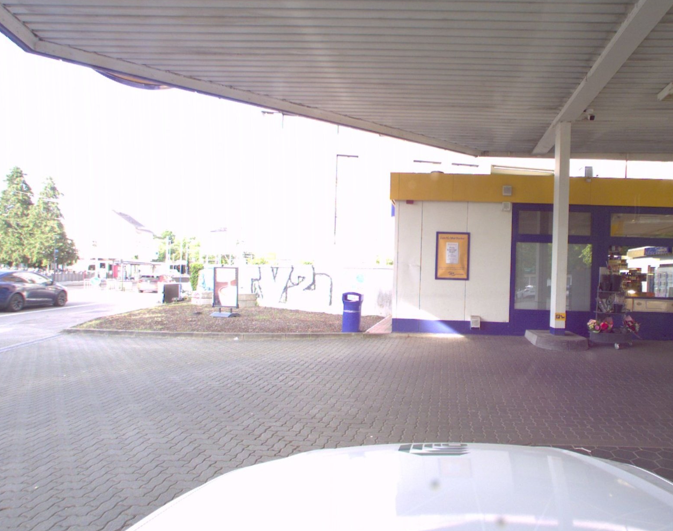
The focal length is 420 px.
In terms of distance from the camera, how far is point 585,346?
7.06 meters

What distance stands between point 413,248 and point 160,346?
579 centimetres

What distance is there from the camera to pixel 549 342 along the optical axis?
7.18 m

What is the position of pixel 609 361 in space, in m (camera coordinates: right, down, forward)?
(4.51, 1.57, 6.12)

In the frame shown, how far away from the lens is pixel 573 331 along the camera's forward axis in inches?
327

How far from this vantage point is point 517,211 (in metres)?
8.70

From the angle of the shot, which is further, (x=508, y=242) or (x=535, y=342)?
(x=508, y=242)

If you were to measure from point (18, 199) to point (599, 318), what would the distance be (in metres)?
85.7

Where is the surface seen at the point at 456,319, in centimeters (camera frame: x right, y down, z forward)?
(269, 117, 896)

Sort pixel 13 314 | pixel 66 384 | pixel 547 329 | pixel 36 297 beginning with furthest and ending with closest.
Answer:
pixel 36 297
pixel 13 314
pixel 547 329
pixel 66 384

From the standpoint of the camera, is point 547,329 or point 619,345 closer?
point 619,345

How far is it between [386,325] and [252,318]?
15.4 ft

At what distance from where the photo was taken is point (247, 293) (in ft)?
67.4

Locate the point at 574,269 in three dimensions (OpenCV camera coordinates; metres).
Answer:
(5.25, 0.06, 8.41)

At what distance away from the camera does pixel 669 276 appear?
812 cm

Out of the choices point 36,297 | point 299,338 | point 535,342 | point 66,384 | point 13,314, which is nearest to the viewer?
point 66,384

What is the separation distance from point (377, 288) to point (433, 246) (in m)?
5.35

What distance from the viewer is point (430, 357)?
696cm

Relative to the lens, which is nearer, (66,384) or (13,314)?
(66,384)

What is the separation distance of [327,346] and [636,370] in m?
5.56

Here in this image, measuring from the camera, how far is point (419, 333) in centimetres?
906

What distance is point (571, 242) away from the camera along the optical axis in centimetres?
840

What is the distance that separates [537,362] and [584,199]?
4136 mm
